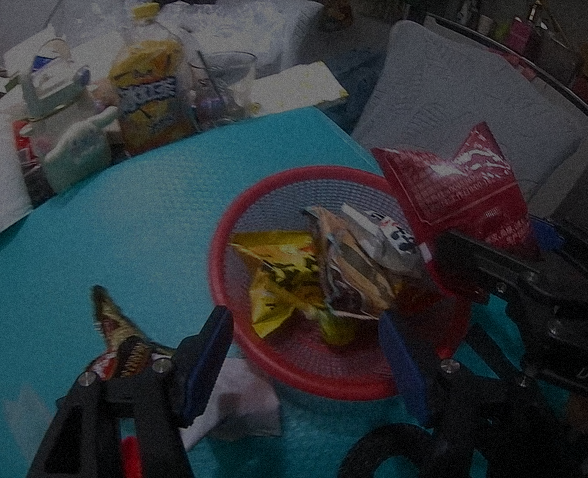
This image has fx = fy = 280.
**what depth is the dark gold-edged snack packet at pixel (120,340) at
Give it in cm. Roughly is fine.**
Roughly 12 cm from the viewpoint.

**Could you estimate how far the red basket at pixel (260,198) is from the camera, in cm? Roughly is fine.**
The depth is 20 cm.

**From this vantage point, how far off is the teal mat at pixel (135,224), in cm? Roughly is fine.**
It's 23 cm away.

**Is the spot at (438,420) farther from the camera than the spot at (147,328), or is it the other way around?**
The spot at (147,328) is the farther one.

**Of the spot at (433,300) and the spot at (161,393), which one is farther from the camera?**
It would be the spot at (433,300).

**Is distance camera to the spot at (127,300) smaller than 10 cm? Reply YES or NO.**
NO.

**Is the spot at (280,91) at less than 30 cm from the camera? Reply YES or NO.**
NO.

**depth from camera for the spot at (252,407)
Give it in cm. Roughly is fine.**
The camera is 12 cm from the spot at (252,407).

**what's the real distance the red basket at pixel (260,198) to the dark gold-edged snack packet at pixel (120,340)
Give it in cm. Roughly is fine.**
Around 14 cm.

